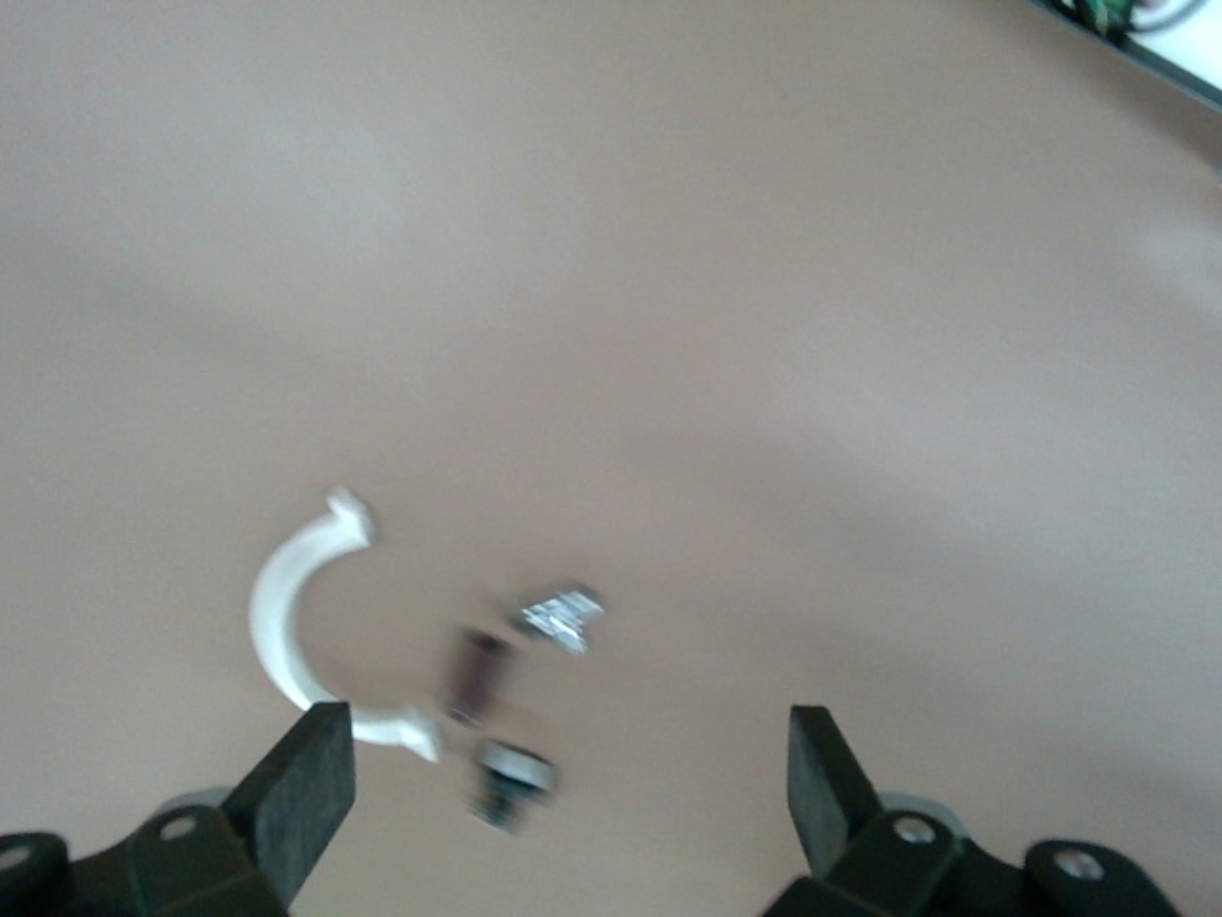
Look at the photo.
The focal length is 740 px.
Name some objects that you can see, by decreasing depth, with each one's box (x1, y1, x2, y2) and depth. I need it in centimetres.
- silver metal part: [472, 741, 556, 831], 54.5 cm
- silver metal part: [516, 588, 605, 655], 54.0 cm
- white curved plastic part: [250, 487, 439, 762], 52.3 cm

